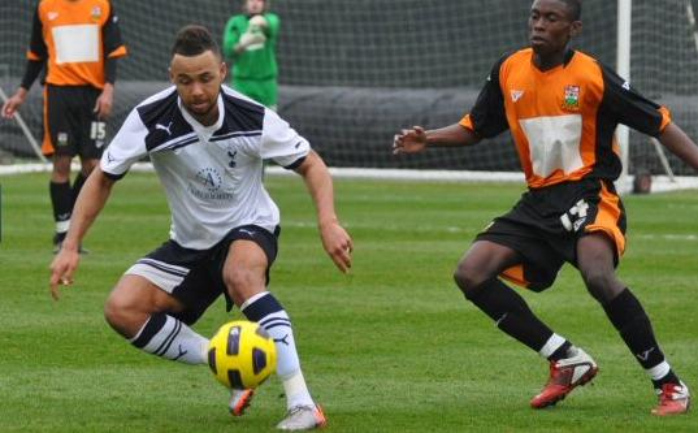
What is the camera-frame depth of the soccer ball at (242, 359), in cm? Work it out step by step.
Opposite edges: (242, 319), (242, 389)
True size across the view ≈ 26.8 cm
Size in the image = 389 − 319 = 70 px
Focal length ≈ 3440 px
Depth = focal length × true size / size in the image = 3440 × 26.8 / 70 = 1317.0 cm
